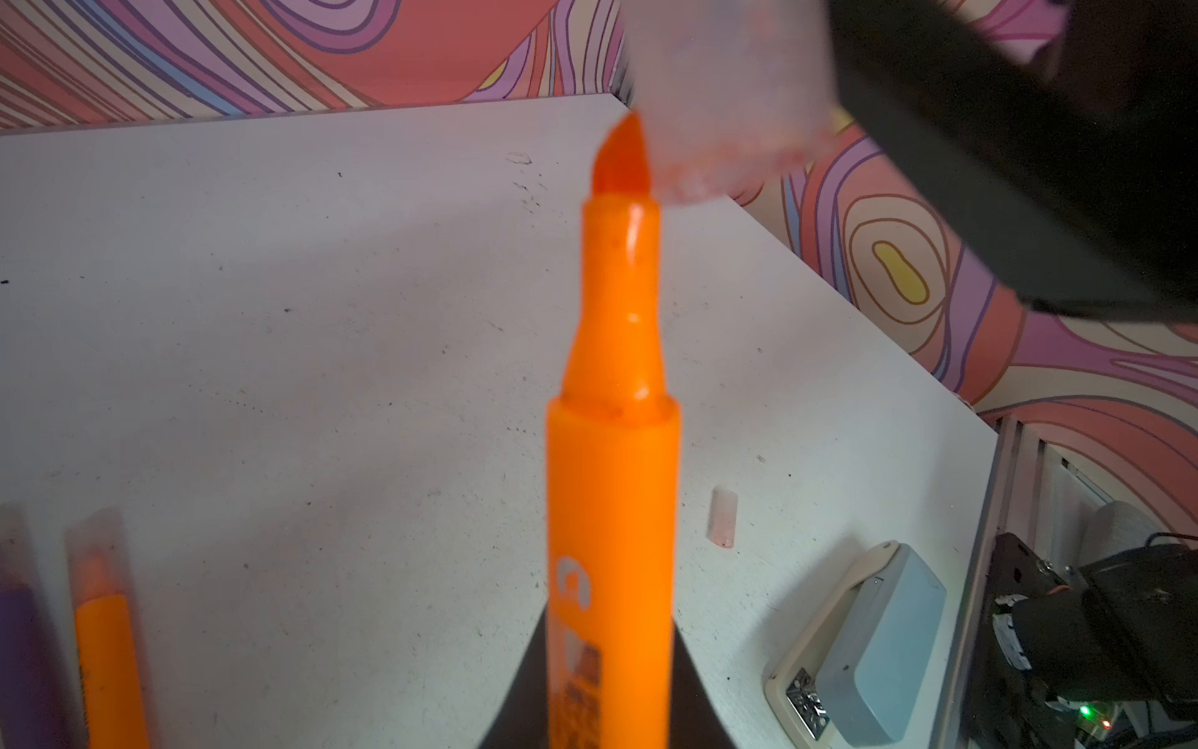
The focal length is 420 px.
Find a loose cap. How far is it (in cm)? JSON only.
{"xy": [722, 517], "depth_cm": 31.5}
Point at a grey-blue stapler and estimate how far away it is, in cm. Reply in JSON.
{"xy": [869, 648], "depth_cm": 22.8}
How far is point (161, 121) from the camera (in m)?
0.377
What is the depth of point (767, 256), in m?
0.555
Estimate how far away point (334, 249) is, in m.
0.338
